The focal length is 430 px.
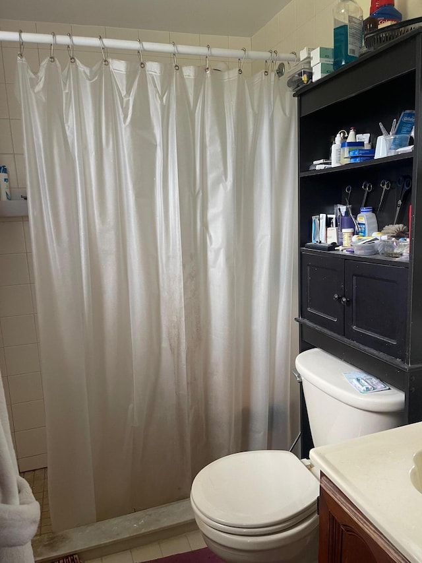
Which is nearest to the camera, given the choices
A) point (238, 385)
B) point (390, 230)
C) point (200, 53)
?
point (390, 230)

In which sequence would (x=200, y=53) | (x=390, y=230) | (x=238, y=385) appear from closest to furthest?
(x=390, y=230)
(x=200, y=53)
(x=238, y=385)

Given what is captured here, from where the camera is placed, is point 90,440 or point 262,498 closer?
point 262,498

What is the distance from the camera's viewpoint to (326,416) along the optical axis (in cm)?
149

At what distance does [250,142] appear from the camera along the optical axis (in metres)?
1.80

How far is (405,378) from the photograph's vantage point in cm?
124

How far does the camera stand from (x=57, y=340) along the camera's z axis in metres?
1.68

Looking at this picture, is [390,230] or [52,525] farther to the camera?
[52,525]

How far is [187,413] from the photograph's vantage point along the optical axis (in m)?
1.92

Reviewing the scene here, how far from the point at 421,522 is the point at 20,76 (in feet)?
5.72

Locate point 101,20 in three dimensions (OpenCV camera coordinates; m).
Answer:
(-0.52, -1.24, 2.05)

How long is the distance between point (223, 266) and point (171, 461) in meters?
0.92

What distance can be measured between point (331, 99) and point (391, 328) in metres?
0.79

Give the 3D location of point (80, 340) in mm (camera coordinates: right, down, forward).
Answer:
(-519, 233, 1706)

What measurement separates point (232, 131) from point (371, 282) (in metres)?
0.85

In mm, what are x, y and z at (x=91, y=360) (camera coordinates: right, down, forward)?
(-487, 321, 1758)

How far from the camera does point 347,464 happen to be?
0.98 meters

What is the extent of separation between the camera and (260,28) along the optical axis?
219 cm

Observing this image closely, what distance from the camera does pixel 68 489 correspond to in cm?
179

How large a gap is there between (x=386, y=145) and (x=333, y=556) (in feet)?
3.68

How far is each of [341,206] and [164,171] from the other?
71 cm

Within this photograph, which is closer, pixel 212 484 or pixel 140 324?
pixel 212 484

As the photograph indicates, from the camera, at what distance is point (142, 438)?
188cm
